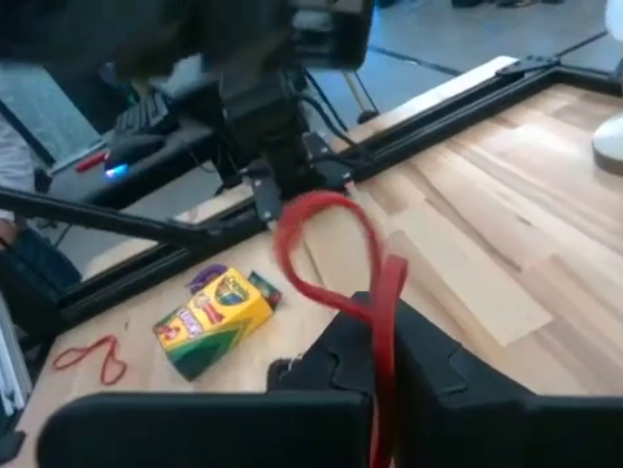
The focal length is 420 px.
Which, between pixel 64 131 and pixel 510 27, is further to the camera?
pixel 64 131

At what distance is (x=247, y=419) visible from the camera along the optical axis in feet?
0.11

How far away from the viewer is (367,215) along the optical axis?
468 mm

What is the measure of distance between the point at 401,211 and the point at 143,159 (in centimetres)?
59.2

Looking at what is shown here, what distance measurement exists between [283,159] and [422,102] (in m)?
0.27

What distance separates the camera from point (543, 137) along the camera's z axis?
1.460 feet

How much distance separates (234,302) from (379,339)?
332 mm

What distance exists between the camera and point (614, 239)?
0.30 meters

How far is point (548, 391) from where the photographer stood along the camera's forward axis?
23.6 cm

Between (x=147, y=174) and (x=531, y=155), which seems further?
(x=147, y=174)

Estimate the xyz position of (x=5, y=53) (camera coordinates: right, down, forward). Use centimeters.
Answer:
(-7.9, -4.7, 11.4)

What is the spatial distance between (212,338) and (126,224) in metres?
0.21

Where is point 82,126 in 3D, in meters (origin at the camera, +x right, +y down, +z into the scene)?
(-2.029, -0.954, 3.874)

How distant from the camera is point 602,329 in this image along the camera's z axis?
0.822 feet

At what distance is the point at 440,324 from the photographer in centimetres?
30.9

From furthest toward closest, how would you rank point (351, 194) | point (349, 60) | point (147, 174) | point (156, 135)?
point (156, 135) > point (147, 174) > point (351, 194) > point (349, 60)

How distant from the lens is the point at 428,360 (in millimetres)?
67
